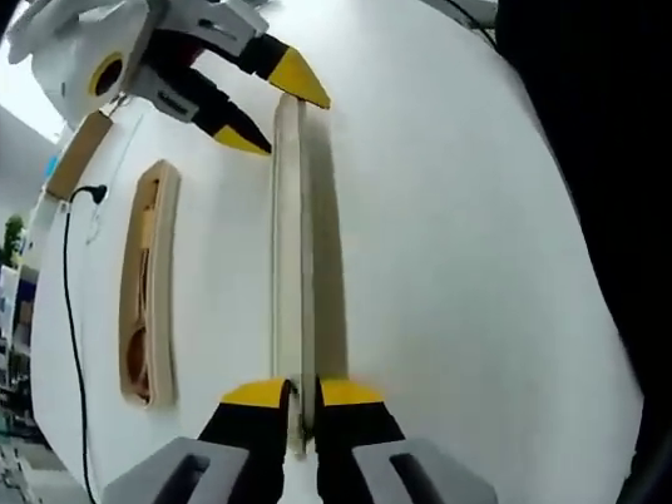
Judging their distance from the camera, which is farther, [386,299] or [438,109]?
[438,109]

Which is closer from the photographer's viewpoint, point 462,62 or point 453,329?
point 453,329

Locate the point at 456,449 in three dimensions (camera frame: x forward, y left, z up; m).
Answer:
(0.096, -0.065, -0.099)

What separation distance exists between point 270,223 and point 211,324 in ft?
0.265

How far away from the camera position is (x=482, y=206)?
0.136 meters

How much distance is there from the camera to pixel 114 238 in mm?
254

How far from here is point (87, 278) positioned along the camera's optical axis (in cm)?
25.8

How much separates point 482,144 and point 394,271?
0.106 metres

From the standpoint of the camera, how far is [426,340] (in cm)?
12.3

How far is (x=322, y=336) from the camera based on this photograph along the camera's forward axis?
0.139m

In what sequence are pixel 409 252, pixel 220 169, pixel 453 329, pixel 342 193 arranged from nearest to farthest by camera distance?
pixel 453 329 → pixel 409 252 → pixel 342 193 → pixel 220 169

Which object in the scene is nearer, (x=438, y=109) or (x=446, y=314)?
(x=446, y=314)

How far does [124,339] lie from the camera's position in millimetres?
162

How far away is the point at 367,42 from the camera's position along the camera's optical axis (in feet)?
0.747

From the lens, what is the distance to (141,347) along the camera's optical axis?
156mm

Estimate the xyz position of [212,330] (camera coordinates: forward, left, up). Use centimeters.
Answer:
(16.1, 8.3, -5.4)

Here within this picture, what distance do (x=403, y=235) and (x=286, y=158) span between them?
3.30 inches

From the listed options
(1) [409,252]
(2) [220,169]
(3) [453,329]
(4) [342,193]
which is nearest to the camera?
(3) [453,329]

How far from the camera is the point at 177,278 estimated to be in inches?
7.40

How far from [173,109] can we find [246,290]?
0.143 m

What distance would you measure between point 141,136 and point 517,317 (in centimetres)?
55.0

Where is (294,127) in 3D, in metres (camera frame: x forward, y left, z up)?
(0.159, 0.026, 0.082)

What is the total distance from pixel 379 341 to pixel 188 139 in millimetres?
298
